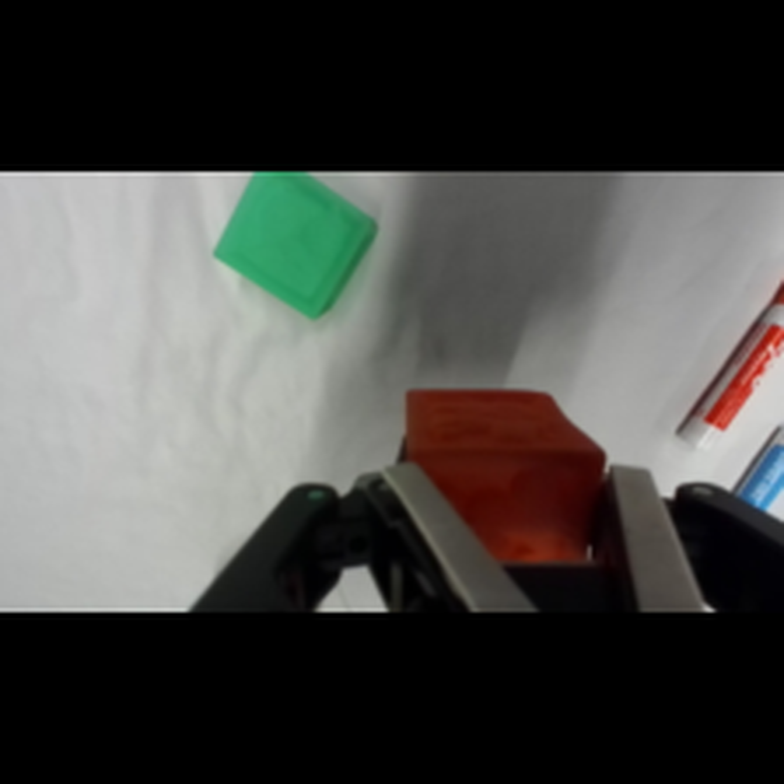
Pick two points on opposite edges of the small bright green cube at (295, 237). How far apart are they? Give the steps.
True span ≈ 5.8 cm
Endpoints: (240, 203), (350, 272)
Apparent span = √((350 - 240)² + (272 - 203)²) = 130 px
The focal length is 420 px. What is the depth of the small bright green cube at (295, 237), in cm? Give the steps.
Depth = focal length · true span / apparent span = 420 · 5.8 / 130 = 18.7 cm
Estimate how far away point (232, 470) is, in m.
0.289
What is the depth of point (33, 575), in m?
0.312
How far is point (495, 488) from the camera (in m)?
0.120
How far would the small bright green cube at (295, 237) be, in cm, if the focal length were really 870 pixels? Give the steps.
Depth = focal length · true span / apparent span = 870 · 5.8 / 130 = 38.8 cm
